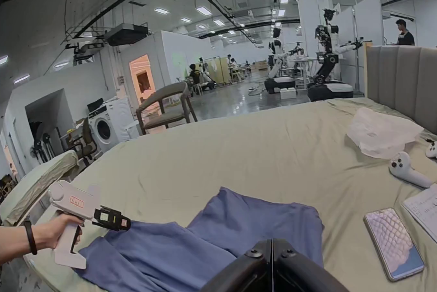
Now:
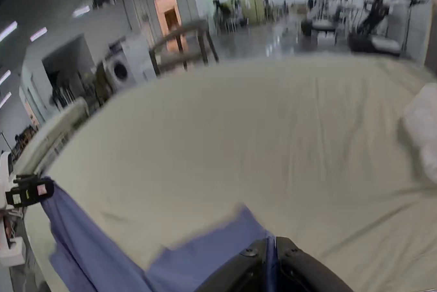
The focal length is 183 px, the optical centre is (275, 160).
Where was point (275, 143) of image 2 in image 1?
[265, 160]
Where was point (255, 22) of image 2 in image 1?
[222, 84]
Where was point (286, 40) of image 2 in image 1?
[251, 98]
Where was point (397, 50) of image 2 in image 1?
[350, 90]
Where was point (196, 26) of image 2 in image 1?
[176, 89]
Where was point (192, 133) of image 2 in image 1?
[204, 164]
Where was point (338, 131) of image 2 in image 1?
[305, 148]
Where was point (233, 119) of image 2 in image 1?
[233, 152]
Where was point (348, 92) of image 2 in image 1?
[308, 126]
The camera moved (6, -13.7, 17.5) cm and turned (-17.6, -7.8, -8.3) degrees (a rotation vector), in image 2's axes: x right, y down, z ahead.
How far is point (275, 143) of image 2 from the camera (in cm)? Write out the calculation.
Same point in image 1: (265, 160)
Lens distortion: small
Without the rotation = (265, 160) rotated by (17.6, 7.8, 8.3) degrees = (295, 102)
Disparity in y = 102 − 143 = -41 px
Pixels from centre = 102 − 160 = -58 px
Depth = (focal length × move down − pixels from centre × move ahead) / disparity = (183 × (-13.7) − (-58) × 17.5) / (-41) = (-2507.1 − (-1015)) / (-41) = -1492.1 / (-41) = 36.4 cm
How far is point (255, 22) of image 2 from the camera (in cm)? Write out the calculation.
Same point in image 1: (222, 84)
Lens distortion: too large to triangulate
Estimated depth ≈ 565.3 cm
